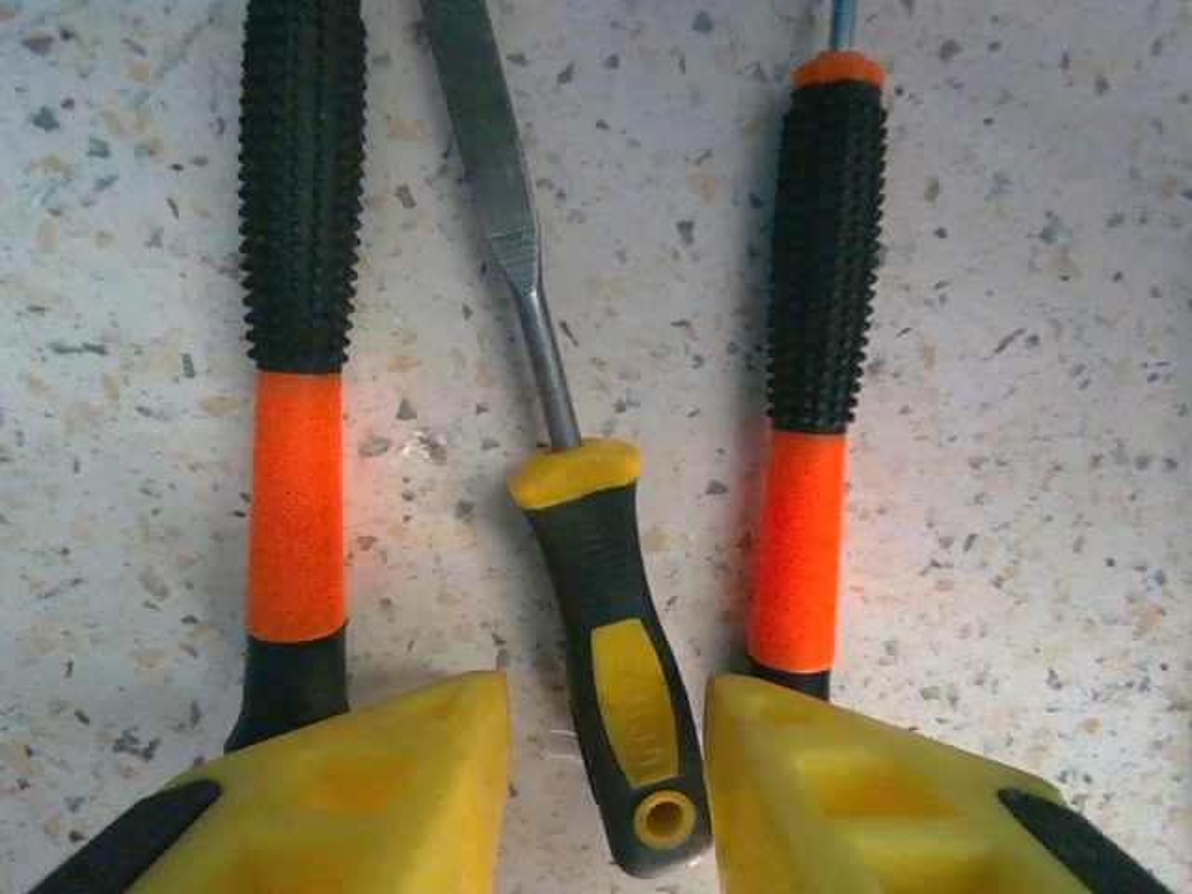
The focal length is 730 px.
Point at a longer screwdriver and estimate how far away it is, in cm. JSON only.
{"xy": [826, 233], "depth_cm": 8.8}
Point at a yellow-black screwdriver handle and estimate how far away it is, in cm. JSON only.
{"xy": [578, 494], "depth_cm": 8.8}
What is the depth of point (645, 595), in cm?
9.3
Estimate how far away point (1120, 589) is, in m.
0.116
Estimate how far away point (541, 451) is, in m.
0.097
